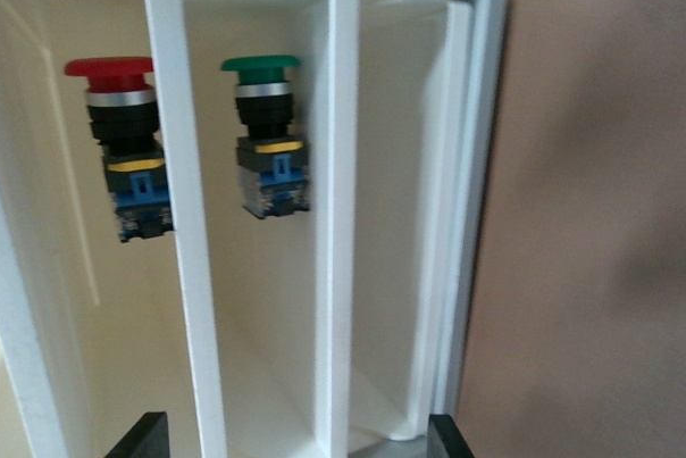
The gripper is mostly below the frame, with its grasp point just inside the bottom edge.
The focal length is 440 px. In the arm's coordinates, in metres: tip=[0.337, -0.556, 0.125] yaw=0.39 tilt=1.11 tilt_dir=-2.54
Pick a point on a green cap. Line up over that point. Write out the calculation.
Green cap: pixel (266, 68)
Where the gripper would land: (537, 358)
Error right in the image ≈ -0.079 m
Error up in the image ≈ 0.139 m
Image right, in the arm's axes = (cos(yaw), sin(yaw)) = (cos(0.39), sin(0.39)) = (0.925, 0.380)
Image up, in the arm's axes = (-sin(yaw), cos(yaw)) = (-0.380, 0.925)
Move = error right * image right + error up * image up = -0.079 * (0.925, 0.380) + 0.139 * (-0.380, 0.925) = (-0.126, 0.099) m
Target = tip + move = (0.337, -0.556) + (-0.126, 0.099) = (0.211, -0.457) m
Distance to move = sqrt((-0.126)^2 + 0.099^2) = 0.160 m
Lined up to begin with (within 0.02 m)? 0.160 >= 0.02, so no
